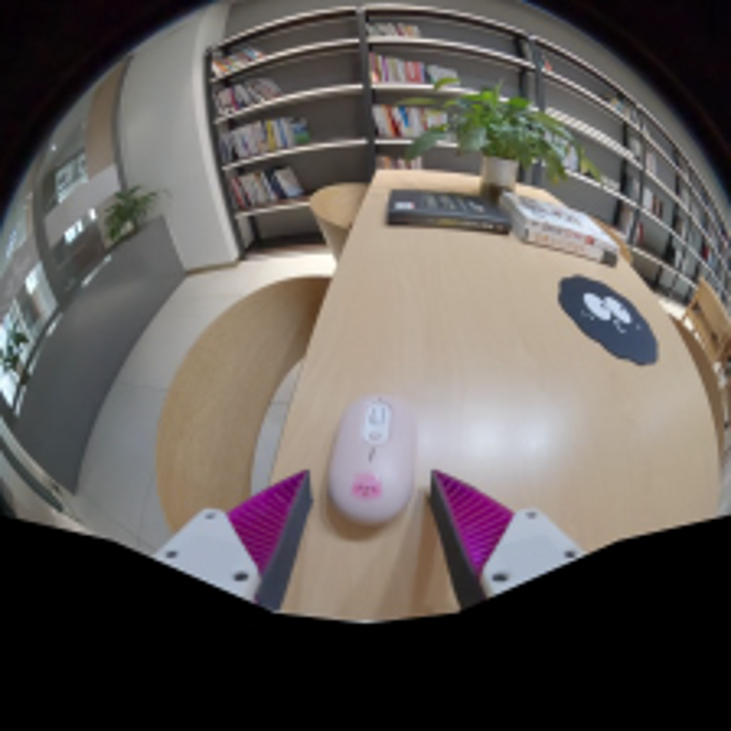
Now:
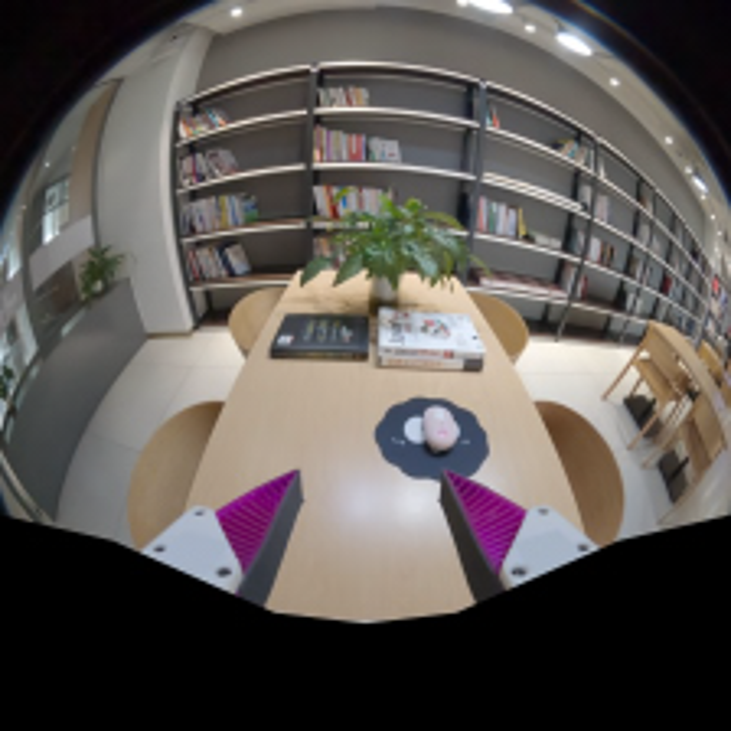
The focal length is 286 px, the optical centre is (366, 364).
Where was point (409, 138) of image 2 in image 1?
[466, 70]
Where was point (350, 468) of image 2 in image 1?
[555, 342]
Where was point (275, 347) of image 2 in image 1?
[394, 212]
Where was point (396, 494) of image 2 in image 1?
[611, 376]
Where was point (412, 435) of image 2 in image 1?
[596, 311]
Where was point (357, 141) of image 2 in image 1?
[414, 67]
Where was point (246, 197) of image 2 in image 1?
[295, 120]
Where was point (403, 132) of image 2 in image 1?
[459, 64]
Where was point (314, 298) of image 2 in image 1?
[412, 185]
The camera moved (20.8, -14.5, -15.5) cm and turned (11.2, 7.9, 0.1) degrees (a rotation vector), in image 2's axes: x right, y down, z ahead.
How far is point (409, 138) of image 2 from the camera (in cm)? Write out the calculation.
In image 1: (466, 70)
Lens distortion: too large to triangulate
Depth ≈ 157.2 cm
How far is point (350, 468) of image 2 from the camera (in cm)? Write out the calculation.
In image 1: (555, 342)
Lens distortion: too large to triangulate
Depth ≈ 46.5 cm
